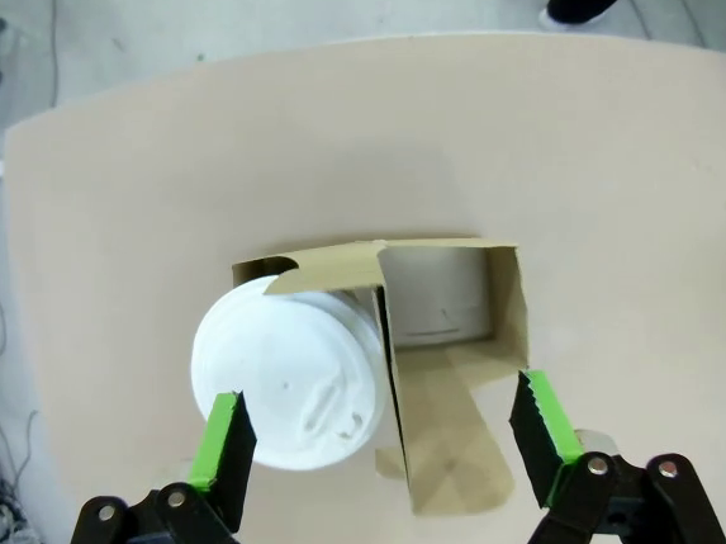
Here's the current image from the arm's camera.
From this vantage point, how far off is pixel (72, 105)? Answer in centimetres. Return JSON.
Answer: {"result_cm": 35.7}
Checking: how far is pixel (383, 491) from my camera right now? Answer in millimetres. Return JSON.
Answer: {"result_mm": 376}
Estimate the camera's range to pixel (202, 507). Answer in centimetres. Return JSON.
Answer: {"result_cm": 8.5}
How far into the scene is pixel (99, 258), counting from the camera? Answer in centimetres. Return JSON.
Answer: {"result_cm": 36.6}
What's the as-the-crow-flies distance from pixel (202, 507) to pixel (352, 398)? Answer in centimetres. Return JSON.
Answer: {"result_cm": 14.5}
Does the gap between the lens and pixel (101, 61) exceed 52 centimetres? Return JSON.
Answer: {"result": true}
